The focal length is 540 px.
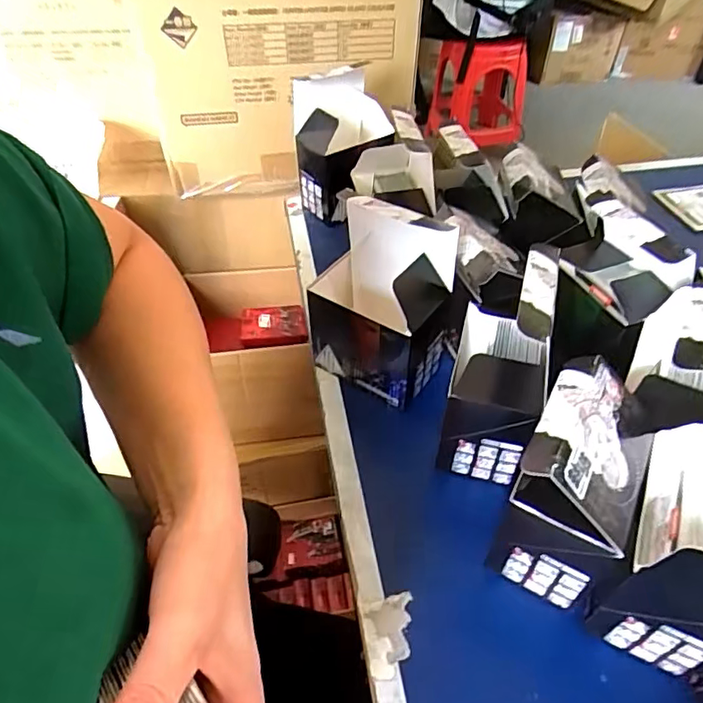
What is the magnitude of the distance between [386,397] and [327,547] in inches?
23.82

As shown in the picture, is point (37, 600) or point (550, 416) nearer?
point (37, 600)

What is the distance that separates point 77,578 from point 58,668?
0.030 meters

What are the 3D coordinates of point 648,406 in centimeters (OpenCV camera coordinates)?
(20.8, 3.8, 37.6)

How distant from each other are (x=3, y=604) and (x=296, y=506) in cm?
84.7

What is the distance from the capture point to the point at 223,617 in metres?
0.236

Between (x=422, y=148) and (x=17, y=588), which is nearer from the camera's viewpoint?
(x=17, y=588)

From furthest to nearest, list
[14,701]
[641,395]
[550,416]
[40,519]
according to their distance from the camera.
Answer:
[641,395] > [550,416] > [40,519] > [14,701]

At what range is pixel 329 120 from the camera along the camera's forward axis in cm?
66.9

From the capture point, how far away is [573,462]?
0.299m

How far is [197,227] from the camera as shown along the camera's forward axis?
874 millimetres

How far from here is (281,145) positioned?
0.786 meters

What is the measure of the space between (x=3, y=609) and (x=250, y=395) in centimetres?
66.8

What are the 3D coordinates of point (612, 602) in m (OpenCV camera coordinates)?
(0.157, 0.151, 0.321)

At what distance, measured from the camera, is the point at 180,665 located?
0.211 meters

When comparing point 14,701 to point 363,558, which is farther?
point 363,558

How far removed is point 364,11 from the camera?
2.546 ft

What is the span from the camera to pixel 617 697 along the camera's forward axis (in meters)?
0.333

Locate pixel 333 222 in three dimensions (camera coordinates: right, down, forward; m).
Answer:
(-0.023, -0.165, 0.701)

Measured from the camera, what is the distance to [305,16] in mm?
714

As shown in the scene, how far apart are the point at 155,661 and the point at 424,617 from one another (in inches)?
8.65

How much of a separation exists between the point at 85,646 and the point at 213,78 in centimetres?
64.8

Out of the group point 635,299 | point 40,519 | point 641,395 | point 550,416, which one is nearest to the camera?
point 40,519
